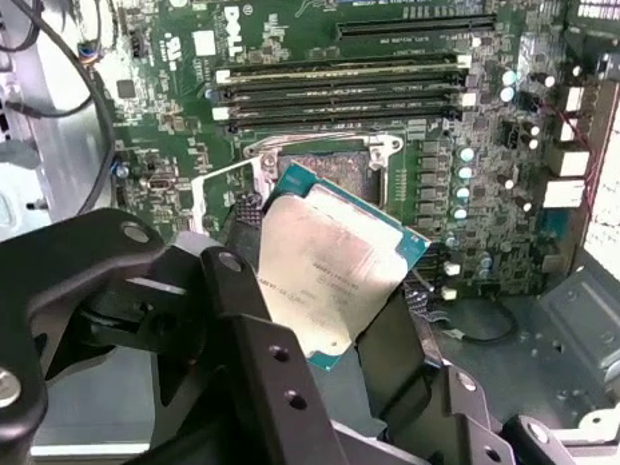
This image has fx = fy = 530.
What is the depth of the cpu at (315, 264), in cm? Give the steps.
Real span ~ 4.1 cm
Endpoints: (261, 228), (380, 308)
Span in the image = sqrt((380 - 261)**2 + (308 - 228)**2) = 143 px
Depth = focal length * real span / span in the image = 530 * 4.1 / 143 = 15.2 cm
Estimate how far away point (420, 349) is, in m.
0.13
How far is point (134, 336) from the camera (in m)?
0.10
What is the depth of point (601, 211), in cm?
31.3
